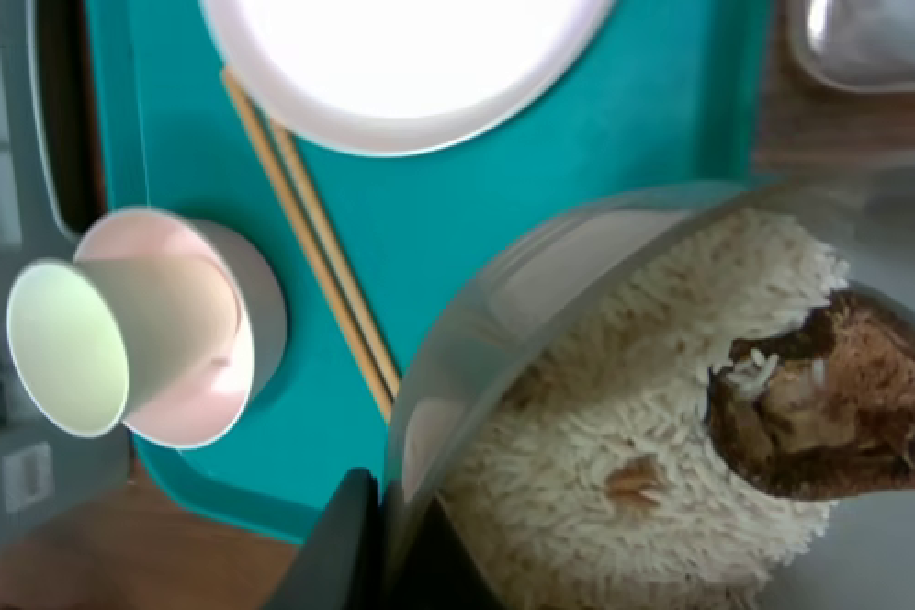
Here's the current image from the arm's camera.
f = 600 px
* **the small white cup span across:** 3 inches
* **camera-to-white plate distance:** 10 inches
